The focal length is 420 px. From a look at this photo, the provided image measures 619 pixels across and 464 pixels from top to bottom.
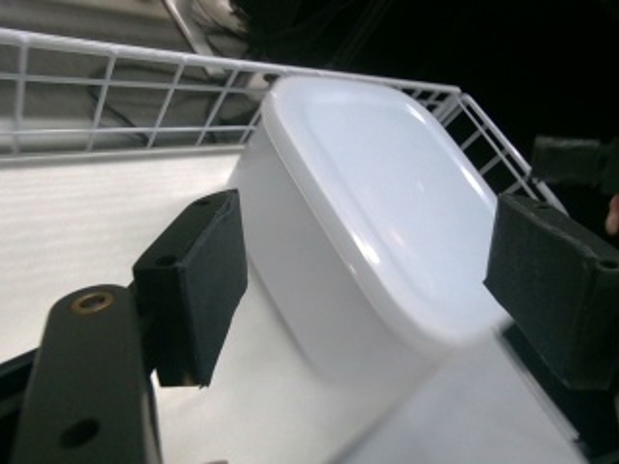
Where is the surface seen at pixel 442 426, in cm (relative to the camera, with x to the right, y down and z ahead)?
(14.3, 21.0, 44.2)

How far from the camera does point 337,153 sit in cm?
33.6

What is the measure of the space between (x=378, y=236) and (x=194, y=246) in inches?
9.29

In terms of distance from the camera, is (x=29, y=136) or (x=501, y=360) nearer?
(x=29, y=136)

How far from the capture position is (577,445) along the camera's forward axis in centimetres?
52.3

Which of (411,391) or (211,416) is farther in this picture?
(411,391)

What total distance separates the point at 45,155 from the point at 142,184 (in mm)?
82

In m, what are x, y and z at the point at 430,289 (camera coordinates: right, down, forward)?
(0.088, 0.042, 0.300)

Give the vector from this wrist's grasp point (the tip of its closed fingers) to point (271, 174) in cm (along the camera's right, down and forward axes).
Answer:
(-4.4, -4.4, 25.5)

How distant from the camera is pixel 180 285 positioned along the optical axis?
76 mm

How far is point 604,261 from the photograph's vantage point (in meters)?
0.071

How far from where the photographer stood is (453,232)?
13.88 inches

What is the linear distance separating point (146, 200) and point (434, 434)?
376mm

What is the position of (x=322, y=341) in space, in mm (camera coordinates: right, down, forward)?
(12, 100, 386)

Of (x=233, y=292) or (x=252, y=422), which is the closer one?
(x=233, y=292)

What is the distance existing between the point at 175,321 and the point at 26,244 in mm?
325

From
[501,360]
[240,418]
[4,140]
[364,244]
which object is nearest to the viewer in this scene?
[364,244]

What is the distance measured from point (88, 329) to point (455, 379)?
50.0 cm

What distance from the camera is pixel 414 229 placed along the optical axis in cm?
33.1

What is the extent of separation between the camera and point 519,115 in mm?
604

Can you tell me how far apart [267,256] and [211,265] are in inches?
12.24

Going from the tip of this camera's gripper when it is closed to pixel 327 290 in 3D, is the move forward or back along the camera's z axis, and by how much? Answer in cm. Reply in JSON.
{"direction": "forward", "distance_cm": 24.8}

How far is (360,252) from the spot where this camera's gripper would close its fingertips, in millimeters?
188

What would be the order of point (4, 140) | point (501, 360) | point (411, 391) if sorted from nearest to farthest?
point (4, 140)
point (411, 391)
point (501, 360)

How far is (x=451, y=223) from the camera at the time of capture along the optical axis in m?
0.360

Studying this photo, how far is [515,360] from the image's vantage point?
566 mm

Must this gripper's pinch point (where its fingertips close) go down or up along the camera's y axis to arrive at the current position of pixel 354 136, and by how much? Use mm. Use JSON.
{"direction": "up", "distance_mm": 79}
